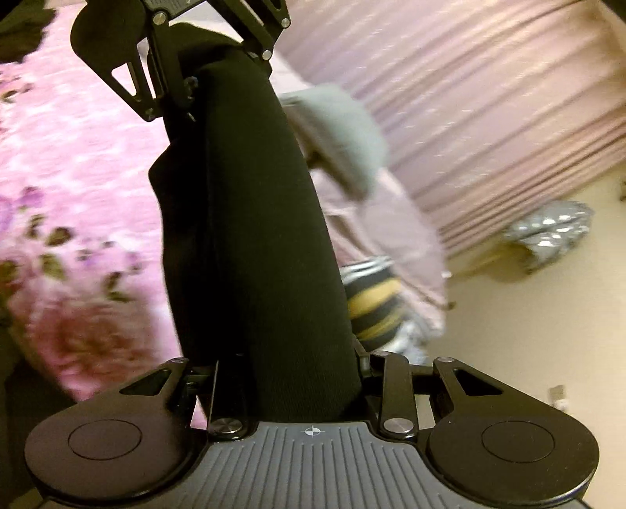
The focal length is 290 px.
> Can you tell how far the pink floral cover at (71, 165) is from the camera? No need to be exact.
It's about 0.4 m away.
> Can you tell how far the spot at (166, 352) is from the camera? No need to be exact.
It's about 0.5 m away.
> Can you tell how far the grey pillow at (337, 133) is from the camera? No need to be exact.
It's about 0.8 m away.
